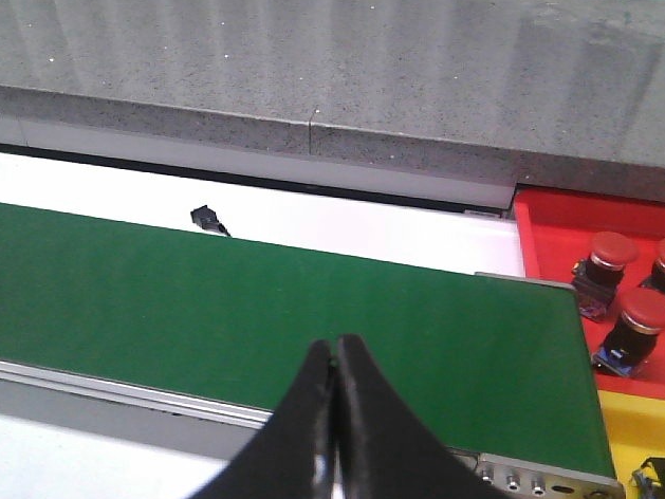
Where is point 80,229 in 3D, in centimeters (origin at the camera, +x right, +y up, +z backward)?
(-21.1, 1.7, -43.9)

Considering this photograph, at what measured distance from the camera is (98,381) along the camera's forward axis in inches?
12.96

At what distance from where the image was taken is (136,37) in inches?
27.88

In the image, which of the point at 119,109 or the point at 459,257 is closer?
the point at 459,257

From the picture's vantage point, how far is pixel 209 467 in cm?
36.0

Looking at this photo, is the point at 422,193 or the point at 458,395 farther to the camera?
the point at 422,193

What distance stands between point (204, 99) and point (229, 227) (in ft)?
0.481

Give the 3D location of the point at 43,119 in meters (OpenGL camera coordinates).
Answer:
(-0.337, 0.151, -0.609)

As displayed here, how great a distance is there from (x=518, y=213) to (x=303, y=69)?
0.313 metres

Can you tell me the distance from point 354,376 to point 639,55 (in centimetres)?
81.3

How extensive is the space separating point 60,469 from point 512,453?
29.2 centimetres

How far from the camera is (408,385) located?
1.099 feet

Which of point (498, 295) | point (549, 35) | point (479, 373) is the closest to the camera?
point (479, 373)

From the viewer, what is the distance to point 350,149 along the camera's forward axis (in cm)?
55.0

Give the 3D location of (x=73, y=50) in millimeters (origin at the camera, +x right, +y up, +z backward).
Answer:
(-332, 255, -665)

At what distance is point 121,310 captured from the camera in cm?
37.3

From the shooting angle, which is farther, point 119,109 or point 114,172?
point 114,172

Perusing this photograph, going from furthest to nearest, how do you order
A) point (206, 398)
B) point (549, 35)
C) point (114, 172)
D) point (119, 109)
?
point (549, 35) → point (114, 172) → point (119, 109) → point (206, 398)

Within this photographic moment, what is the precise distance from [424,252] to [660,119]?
0.989ft

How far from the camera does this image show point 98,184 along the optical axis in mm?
611

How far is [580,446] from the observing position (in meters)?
0.307

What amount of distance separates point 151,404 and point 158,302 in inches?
3.04

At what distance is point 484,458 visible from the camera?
0.985 ft
